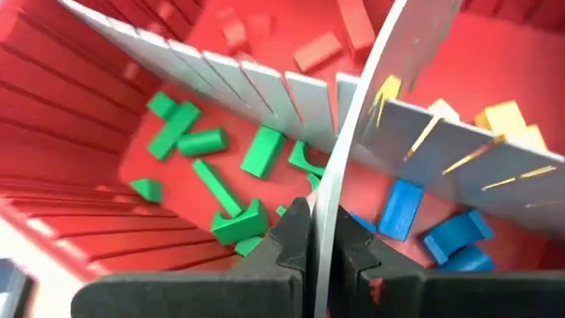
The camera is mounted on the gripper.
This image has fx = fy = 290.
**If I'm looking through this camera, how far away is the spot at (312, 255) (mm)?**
~77 mm

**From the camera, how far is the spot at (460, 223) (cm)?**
~20.3 cm

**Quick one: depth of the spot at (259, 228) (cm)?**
~22.4 cm

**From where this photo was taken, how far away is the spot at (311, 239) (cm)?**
~8.4 cm

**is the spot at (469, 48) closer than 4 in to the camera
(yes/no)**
no

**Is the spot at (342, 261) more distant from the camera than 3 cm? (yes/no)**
yes

